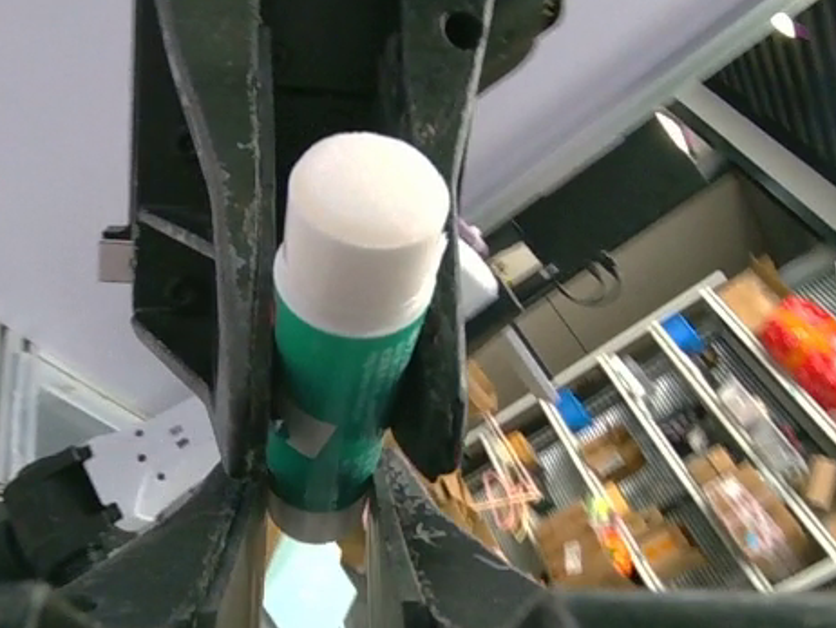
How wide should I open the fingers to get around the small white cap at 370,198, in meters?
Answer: 0.018 m
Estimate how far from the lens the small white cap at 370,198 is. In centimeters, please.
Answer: 8.4 cm
